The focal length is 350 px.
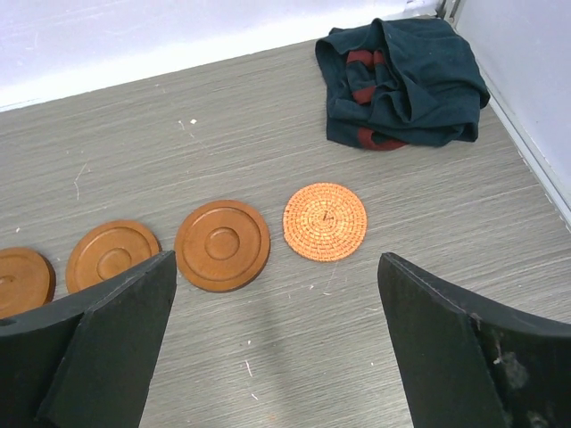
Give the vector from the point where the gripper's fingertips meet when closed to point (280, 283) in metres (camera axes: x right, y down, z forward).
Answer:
(0.002, 0.053, 0.233)

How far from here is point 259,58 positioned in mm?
532

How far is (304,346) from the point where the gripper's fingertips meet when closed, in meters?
0.23

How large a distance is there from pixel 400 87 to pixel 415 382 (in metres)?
0.37

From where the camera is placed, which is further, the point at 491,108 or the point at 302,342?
the point at 491,108

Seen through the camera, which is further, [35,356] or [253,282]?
[253,282]

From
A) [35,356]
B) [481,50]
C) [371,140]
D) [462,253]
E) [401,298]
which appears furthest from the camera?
[481,50]

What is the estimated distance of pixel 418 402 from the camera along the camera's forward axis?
10.6 centimetres

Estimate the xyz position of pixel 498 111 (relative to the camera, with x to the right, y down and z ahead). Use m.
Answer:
(0.293, -0.144, 0.468)

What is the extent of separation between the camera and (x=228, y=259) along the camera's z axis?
388 mm

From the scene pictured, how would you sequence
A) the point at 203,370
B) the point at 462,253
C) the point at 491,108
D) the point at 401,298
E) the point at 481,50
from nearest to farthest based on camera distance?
the point at 401,298
the point at 203,370
the point at 462,253
the point at 491,108
the point at 481,50

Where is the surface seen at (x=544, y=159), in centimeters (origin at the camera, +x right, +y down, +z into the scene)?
(32.6, -7.3, 42.8)

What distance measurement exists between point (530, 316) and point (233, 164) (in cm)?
40.1

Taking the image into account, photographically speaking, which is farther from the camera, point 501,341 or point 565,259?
point 565,259

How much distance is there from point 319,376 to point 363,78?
1.153 ft

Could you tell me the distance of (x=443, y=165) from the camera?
0.43m

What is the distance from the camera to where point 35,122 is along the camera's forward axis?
1.667ft

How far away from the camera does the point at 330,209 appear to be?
0.41m

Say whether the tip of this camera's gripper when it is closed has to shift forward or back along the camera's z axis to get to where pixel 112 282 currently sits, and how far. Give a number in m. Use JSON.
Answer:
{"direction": "back", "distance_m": 0.044}

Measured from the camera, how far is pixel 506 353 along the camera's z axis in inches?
2.55

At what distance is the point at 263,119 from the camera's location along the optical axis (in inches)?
18.87

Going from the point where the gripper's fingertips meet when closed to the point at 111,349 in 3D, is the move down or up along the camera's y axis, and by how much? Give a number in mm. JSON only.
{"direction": "down", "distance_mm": 17}

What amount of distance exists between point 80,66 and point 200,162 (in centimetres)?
25.6

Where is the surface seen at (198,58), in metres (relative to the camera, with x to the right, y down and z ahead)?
(-0.126, -0.245, 0.535)

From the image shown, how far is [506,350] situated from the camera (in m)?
0.07

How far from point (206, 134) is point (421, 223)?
11.73 inches

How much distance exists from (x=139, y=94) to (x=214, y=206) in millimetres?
238
